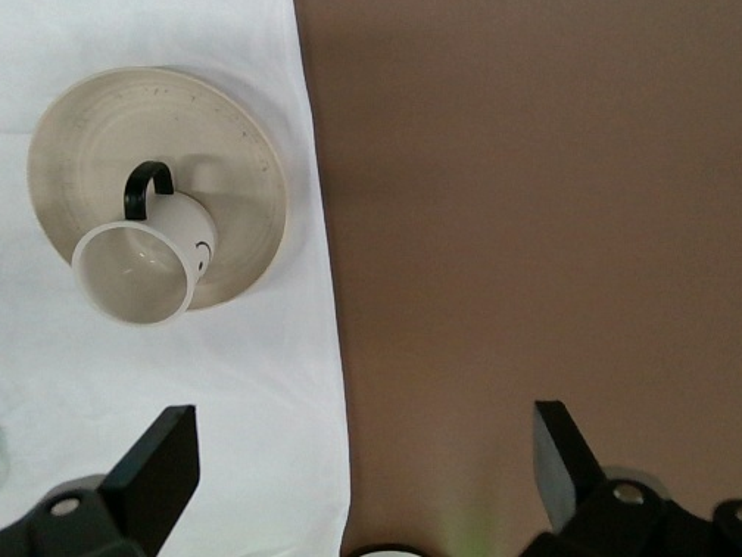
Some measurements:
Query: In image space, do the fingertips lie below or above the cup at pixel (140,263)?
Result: below
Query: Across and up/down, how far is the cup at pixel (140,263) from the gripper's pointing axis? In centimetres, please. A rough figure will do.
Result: left 23 centimetres, then down 4 centimetres
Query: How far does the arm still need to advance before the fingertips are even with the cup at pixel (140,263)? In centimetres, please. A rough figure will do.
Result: 37 centimetres
